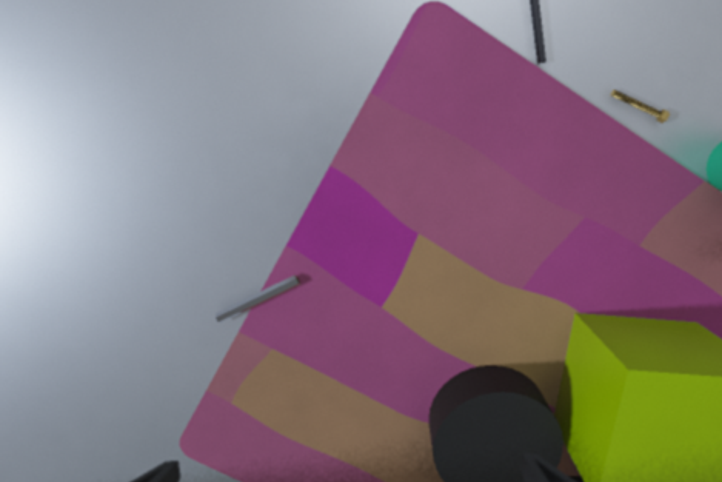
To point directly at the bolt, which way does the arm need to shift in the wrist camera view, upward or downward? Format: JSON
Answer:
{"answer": "up"}
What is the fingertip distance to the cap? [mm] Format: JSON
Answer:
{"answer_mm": 138}
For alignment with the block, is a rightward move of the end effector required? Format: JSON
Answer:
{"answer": true}
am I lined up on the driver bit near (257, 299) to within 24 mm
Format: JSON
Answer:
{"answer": false}
